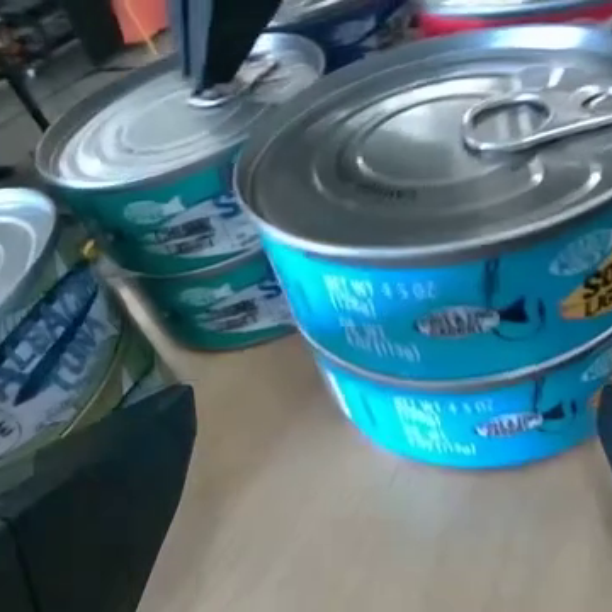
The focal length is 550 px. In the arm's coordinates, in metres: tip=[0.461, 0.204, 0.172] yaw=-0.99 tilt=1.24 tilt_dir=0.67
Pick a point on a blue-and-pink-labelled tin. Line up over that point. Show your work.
Blue-and-pink-labelled tin: pixel (498, 422)
Spot straight below the gripper: (400, 407)
Error right in the picture ~ 0.019 m
Error up in the picture ~ -0.004 m
Picture right, in the arm's axes = (cos(yaw), sin(yaw)) = (cos(-0.99), sin(-0.99)) = (0.549, -0.836)
Picture up, in the arm's axes = (-sin(yaw), cos(yaw)) = (0.836, 0.549)
Move = error right * picture right + error up * picture up = 0.019 * (0.549, -0.836) + (-0.004) * (0.836, 0.549) = (0.007, -0.018) m
New position = tip + move = (0.461, 0.204) + (0.007, -0.018) = (0.468, 0.186) m
Length of the move = sqrt(0.007**2 + (-0.018)**2) = 0.019 m
Lined up to begin with (within 0.02 m)? 0.019 < 0.02, so yes
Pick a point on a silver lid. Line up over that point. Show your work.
Silver lid: pixel (471, 136)
Spot straight below the gripper: (400, 407)
Error right in the picture ~ 0.024 m
Error up in the picture ~ 0.025 m
Picture right, in the arm's axes = (cos(yaw), sin(yaw)) = (cos(-0.99), sin(-0.99)) = (0.549, -0.836)
Picture up, in the arm's axes = (-sin(yaw), cos(yaw)) = (0.836, 0.549)
Move = error right * picture right + error up * picture up = 0.024 * (0.549, -0.836) + 0.025 * (0.836, 0.549) = (0.034, -0.006) m
New position = tip + move = (0.461, 0.204) + (0.034, -0.006) = (0.495, 0.198) m
Length of the move = sqrt(0.034**2 + (-0.006)**2) = 0.035 m
Lined up to begin with (within 0.02 m)? 0.035 >= 0.02, so no
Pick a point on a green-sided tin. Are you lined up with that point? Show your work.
Green-sided tin: pixel (221, 306)
Spot straight below the gripper: (400, 407)
Error right in the picture ~ -0.048 m
Error up in the picture ~ 0.048 m
Picture right, in the arm's axes = (cos(yaw), sin(yaw)) = (cos(-0.99), sin(-0.99)) = (0.549, -0.836)
Picture up, in the arm's axes = (-sin(yaw), cos(yaw)) = (0.836, 0.549)
Move = error right * picture right + error up * picture up = -0.048 * (0.549, -0.836) + 0.048 * (0.836, 0.549) = (0.014, 0.066) m
New position = tip + move = (0.461, 0.204) + (0.014, 0.066) = (0.475, 0.270) m
Length of the move = sqrt(0.014**2 + 0.066**2) = 0.067 m
Lined up (within 0.02 m)? 0.067 >= 0.02, so no
